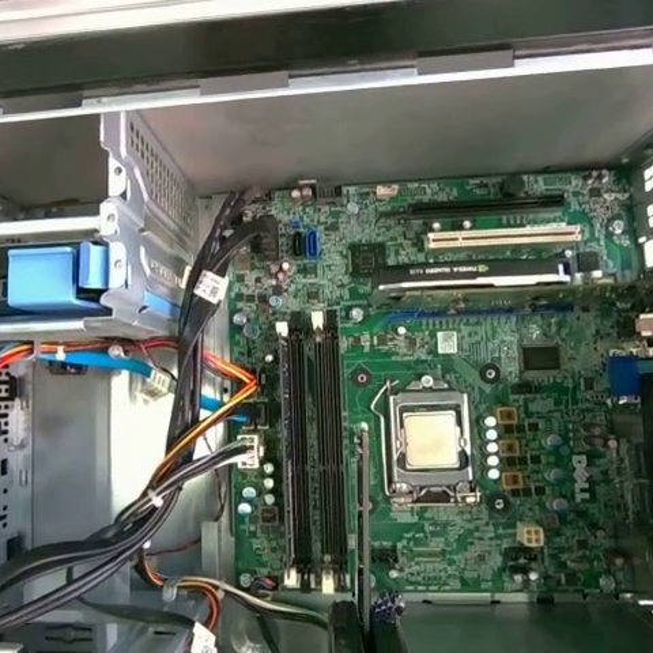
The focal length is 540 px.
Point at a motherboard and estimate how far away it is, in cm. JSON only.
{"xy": [430, 329], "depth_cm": 30.3}
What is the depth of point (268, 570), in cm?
29.9
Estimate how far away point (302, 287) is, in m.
0.305
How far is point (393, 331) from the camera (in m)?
0.302
